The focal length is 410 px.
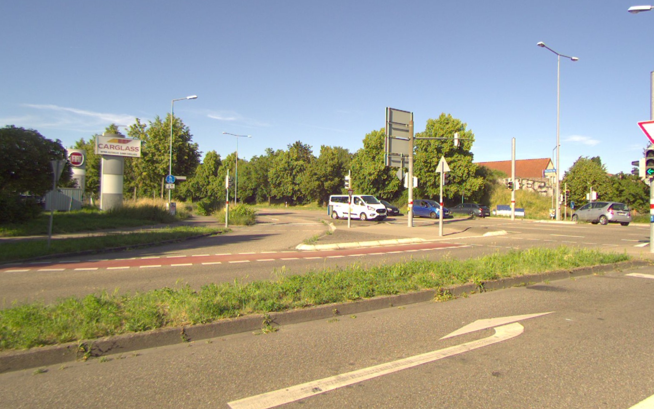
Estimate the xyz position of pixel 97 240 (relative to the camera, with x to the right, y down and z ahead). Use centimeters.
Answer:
(-763, 115, 1346)

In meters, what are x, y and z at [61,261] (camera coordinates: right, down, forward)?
(-6.91, 1.42, 10.51)

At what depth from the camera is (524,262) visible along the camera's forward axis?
8.96m

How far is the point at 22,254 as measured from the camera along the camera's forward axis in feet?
37.2

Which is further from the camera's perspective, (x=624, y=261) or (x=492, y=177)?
(x=492, y=177)

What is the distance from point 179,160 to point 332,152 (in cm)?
4044

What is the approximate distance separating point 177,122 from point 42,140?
624 inches

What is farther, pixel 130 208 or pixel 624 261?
pixel 130 208

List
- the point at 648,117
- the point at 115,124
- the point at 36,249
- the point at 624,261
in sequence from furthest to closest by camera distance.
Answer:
the point at 115,124
the point at 648,117
the point at 36,249
the point at 624,261

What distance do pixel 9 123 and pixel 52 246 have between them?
437 inches

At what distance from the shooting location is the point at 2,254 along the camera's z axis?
1105cm

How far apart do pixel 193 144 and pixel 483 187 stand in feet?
128

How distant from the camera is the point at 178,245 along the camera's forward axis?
1446 centimetres

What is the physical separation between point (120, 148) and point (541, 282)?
32144mm

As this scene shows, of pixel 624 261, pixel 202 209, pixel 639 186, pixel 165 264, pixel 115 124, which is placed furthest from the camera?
pixel 639 186

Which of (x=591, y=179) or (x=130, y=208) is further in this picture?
(x=591, y=179)

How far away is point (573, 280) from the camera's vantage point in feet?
26.6

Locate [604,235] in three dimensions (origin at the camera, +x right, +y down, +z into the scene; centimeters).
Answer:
(1190, 127, 1844)

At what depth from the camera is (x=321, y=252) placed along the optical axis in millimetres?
12521

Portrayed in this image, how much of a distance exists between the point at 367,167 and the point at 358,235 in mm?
42833

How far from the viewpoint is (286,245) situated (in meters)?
14.2

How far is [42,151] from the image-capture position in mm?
19956

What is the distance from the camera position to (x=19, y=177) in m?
19.0
